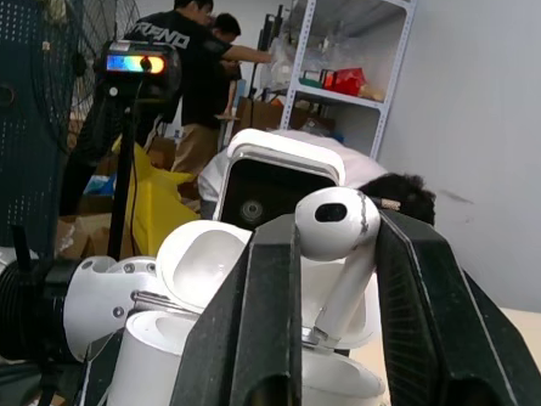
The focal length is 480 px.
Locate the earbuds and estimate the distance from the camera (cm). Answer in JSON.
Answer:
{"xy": [337, 226], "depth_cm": 9.4}

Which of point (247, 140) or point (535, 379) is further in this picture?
point (247, 140)

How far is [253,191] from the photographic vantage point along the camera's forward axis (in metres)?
0.186

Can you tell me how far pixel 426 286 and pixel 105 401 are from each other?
11.2 cm

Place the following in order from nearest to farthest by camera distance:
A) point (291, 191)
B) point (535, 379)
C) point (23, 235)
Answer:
point (535, 379) < point (291, 191) < point (23, 235)

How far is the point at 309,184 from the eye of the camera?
0.181m

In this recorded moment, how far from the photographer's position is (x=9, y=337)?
253mm

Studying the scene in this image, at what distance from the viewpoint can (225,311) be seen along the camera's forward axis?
68mm

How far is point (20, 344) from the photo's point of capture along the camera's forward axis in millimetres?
254

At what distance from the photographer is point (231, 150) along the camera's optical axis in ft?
0.611

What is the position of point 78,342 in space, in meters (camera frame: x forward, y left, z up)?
(0.246, 0.097, -0.070)

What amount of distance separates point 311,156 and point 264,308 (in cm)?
12.0

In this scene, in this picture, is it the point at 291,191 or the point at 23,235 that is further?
the point at 23,235

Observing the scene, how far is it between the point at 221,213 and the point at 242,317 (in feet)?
0.433

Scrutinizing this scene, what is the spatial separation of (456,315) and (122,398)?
3.23 inches

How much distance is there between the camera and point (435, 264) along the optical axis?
7.1 centimetres

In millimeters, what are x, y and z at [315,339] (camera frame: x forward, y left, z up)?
(116, -11, -33)

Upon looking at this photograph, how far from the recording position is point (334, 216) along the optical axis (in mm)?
97
